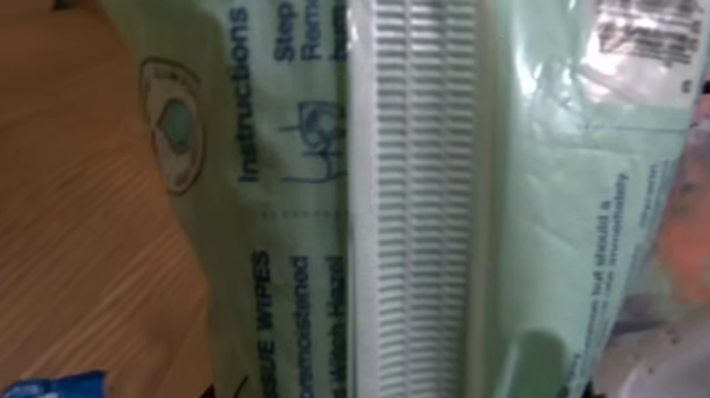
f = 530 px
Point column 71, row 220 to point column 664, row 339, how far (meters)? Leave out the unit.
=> 0.51
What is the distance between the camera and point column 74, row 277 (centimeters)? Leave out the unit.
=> 46
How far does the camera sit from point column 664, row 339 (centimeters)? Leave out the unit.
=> 36
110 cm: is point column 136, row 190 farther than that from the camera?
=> No
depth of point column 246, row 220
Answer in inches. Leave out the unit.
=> 2
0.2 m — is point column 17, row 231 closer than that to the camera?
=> No
